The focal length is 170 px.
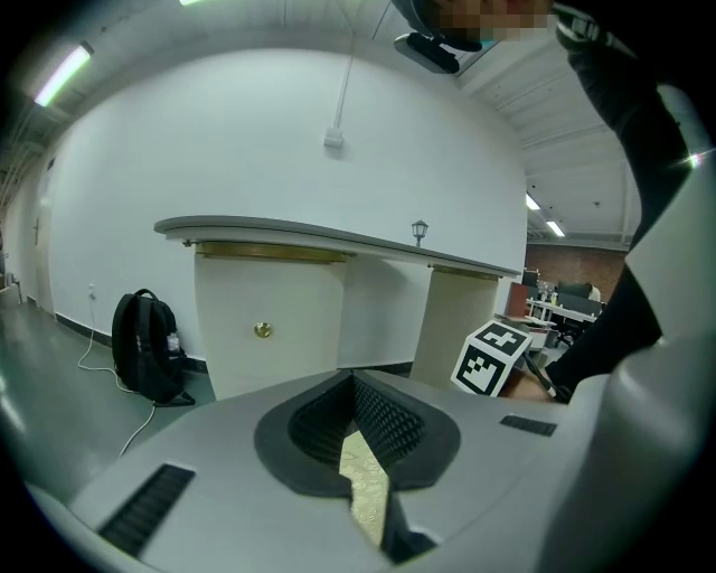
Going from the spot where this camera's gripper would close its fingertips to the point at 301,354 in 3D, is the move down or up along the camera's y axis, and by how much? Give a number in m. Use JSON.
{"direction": "down", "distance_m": 0.083}

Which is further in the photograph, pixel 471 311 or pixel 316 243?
pixel 471 311

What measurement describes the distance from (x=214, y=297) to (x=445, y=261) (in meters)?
0.490

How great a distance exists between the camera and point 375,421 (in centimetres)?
7.7

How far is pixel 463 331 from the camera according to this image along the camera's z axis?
21.59 inches

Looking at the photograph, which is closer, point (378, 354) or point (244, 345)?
point (244, 345)

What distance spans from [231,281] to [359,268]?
25.86 inches

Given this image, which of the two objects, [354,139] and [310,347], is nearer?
[310,347]

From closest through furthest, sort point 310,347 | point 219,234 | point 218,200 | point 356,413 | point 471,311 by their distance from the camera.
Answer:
point 356,413
point 219,234
point 310,347
point 471,311
point 218,200

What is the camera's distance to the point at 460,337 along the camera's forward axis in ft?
1.824

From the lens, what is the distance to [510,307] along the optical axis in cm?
122.7

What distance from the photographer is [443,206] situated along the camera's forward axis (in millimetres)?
912

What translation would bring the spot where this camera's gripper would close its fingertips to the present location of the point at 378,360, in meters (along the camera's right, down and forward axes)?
(0.143, 0.410, 0.870)

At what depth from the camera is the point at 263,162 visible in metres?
0.649

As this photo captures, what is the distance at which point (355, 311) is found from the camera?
884 mm

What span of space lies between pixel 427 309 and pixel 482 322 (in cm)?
22.8

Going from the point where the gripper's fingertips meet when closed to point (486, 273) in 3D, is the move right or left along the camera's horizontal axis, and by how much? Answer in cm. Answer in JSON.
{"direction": "right", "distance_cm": 44.8}

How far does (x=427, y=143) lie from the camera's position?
81.5cm

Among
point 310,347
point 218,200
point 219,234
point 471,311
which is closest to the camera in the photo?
point 219,234

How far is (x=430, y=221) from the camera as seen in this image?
2.973 feet

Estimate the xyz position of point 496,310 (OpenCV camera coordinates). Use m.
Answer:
(1.252, 0.220, 1.222)

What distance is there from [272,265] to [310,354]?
0.194 metres

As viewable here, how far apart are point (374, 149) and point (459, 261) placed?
2.568 feet

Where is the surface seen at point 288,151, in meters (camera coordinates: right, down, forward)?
(-0.322, -0.657, 0.665)

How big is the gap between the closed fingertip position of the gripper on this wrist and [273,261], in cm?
22.2

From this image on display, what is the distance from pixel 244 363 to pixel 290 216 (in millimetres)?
670

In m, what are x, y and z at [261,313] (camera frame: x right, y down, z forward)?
(-0.154, 0.047, 0.257)
